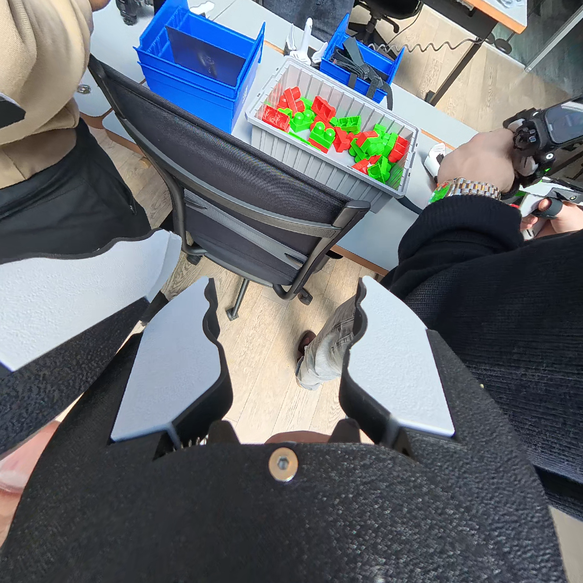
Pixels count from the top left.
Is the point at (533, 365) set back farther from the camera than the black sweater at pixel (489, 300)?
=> No
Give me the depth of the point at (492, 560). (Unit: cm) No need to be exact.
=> About 4 centimeters from the camera.
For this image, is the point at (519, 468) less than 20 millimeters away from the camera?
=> No
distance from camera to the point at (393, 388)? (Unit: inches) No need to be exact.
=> Roughly 3 inches from the viewpoint.
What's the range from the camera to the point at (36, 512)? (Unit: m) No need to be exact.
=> Depth: 0.05 meters.
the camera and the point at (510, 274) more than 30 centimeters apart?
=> No
